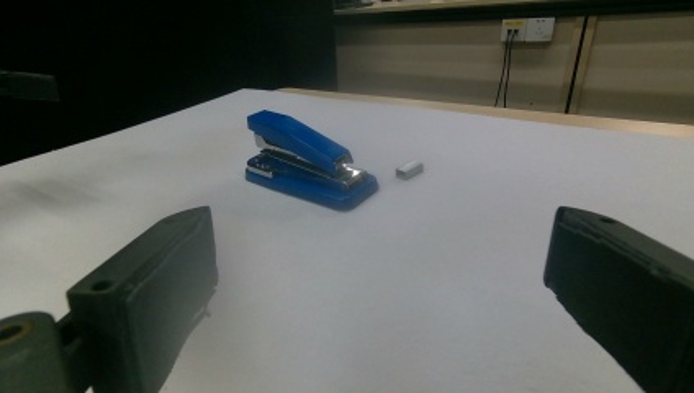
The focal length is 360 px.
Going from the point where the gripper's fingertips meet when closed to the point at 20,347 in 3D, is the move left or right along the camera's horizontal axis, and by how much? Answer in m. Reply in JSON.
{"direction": "left", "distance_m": 0.052}

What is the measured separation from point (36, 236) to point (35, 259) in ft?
0.136

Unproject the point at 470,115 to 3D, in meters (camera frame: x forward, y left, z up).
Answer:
(0.438, -0.153, 0.099)

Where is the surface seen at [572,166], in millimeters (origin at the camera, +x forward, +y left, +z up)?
(305, -194, 26)

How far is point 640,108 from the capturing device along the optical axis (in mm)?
1230

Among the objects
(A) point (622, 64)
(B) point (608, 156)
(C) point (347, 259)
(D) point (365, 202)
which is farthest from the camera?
(A) point (622, 64)

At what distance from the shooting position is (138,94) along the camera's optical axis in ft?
2.876

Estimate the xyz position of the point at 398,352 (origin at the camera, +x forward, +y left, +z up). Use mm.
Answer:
(169, -25, -75)

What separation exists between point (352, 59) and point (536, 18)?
29.67 inches

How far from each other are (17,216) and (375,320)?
362mm

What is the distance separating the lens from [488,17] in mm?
1307

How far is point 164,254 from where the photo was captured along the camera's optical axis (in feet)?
0.221

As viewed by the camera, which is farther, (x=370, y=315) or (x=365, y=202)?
(x=365, y=202)

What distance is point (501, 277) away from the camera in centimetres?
20.4

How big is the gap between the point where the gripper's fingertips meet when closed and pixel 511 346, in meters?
0.108

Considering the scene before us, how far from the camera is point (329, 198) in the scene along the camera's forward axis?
0.936 feet

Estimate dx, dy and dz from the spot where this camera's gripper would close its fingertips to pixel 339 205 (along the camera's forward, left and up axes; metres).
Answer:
(0.168, 0.014, -0.001)

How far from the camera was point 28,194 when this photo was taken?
0.377 metres

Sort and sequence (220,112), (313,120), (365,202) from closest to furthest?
(365,202) → (313,120) → (220,112)

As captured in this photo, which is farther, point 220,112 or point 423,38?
point 423,38

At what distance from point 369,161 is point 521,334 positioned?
0.221 meters

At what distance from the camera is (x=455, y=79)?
57.50 inches

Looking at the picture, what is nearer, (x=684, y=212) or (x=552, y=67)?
(x=684, y=212)

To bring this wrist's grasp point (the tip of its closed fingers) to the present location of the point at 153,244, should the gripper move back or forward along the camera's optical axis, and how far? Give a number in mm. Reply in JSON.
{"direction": "back", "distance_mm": 43}

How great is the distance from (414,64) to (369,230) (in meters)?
1.411

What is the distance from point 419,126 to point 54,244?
0.372 metres

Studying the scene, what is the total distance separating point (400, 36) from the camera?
1.491 metres
